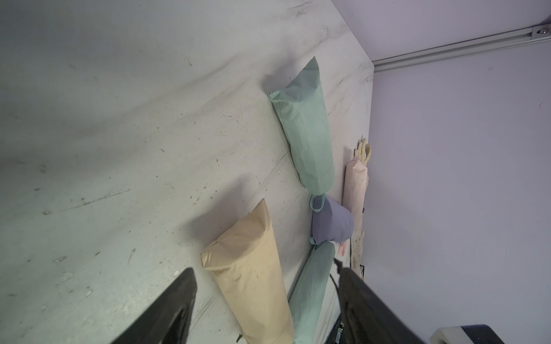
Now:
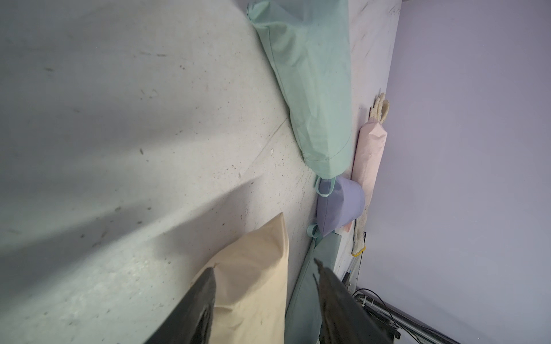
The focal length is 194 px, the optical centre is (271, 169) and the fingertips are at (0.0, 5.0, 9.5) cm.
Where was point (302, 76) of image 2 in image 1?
[297, 126]
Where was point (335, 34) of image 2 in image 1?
[315, 105]
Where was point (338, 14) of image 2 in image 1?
[316, 95]
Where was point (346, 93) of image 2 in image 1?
[325, 136]
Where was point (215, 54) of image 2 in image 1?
[252, 114]
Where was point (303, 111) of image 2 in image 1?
[298, 145]
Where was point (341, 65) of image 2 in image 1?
[321, 121]
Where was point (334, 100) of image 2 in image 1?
[318, 140]
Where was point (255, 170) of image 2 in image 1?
[268, 181]
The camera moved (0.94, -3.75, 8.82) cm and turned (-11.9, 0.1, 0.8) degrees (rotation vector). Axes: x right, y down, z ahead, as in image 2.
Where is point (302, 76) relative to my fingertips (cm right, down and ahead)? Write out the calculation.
Same point in image 1: (297, 126)
Lens distortion: small
With the camera's turn undone = (297, 126) rotated by (11.9, -0.1, -0.8) degrees = (298, 81)
Parallax in y = 81 - 76 = 5 px, too small to triangulate
Depth ~ 13.4 cm
Right of the camera ~ 2.2 cm
Down from the camera ~ -6.1 cm
From the fingertips = (right, down, depth) - fingertips = (2.2, -6.1, 13.4) - (0.0, 5.0, 9.5) = (2.2, -11.1, 3.9) cm
Between the fingers? no
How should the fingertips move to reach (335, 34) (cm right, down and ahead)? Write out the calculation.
Same point in image 1: (315, 105)
Lens distortion: small, but non-square pixels can throw off triangulation
Depth ~ 13.0 cm
Right of the camera ~ 4.4 cm
Down from the camera ~ -8.5 cm
From the fingertips = (right, down, depth) - fingertips = (4.4, -8.5, 13.0) - (0.0, 5.0, 9.5) = (4.4, -13.5, 3.5) cm
Between the fingers? no
